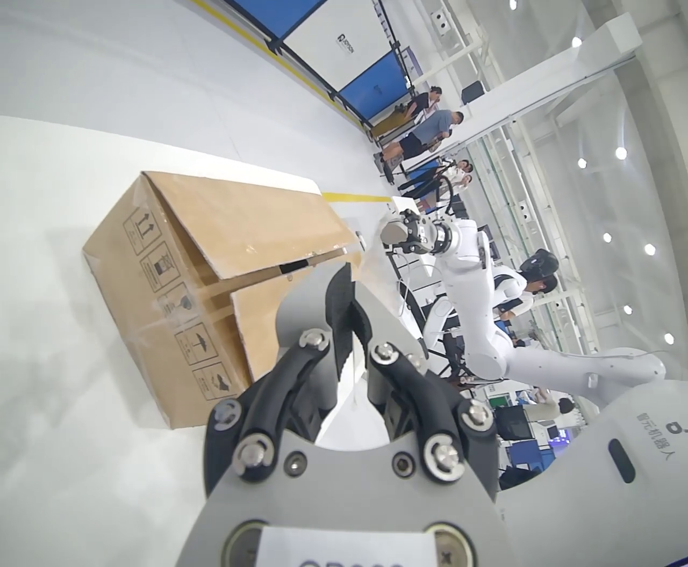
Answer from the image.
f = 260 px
Operator: Now determine: the spot at (210, 52) or the spot at (438, 11), which is farther from the camera?
Robot: spot at (438, 11)
Operator: From where the camera is, is the spot at (195, 157) the more distant one compared to the spot at (344, 154)?
Robot: no
Operator: Am I right that the spot at (402, 126) is closer to the camera than the spot at (123, 115), or not?
Robot: no
Operator: Depth reading at the spot at (624, 295)? Measure in feet. Leave out the unit.
Robot: 15.0
